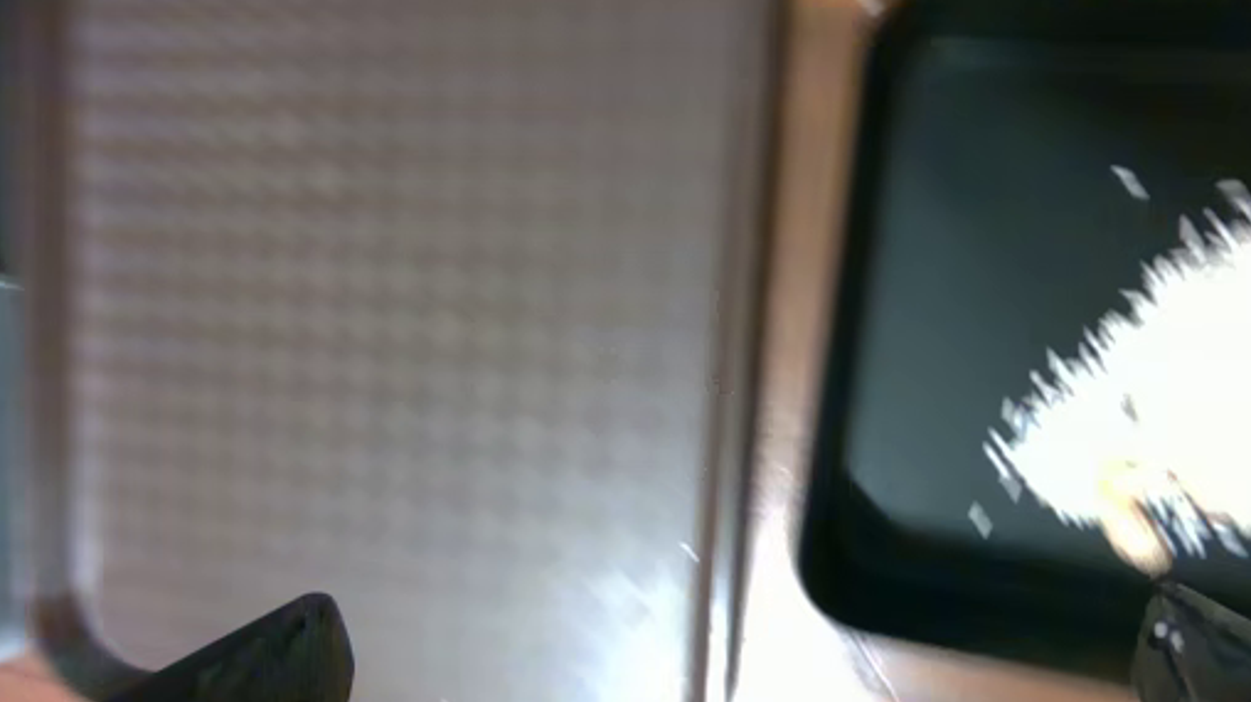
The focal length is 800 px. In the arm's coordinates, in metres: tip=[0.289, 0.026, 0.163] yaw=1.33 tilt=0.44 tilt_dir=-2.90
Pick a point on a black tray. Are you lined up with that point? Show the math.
Black tray: pixel (1042, 80)
Where the gripper would land: (838, 452)
Gap right in the image ≈ 0.060 m
Gap up in the image ≈ 0.117 m
Image right, in the arm's axes = (cos(yaw), sin(yaw)) = (cos(1.33), sin(1.33)) = (0.238, 0.971)
Image up, in the arm's axes = (-sin(yaw), cos(yaw)) = (-0.971, 0.238)
Move = gap right · image right + gap up · image up = 0.060 · (0.238, 0.971) + 0.117 · (-0.971, 0.238) = (-0.099, 0.086) m
New position = tip + move = (0.289, 0.026) + (-0.099, 0.086) = (0.190, 0.112) m
Length of the move = √((-0.099)² + 0.086²) = 0.131 m
Lined up (within 0.02 m)? 0.131 ≥ 0.02, so no
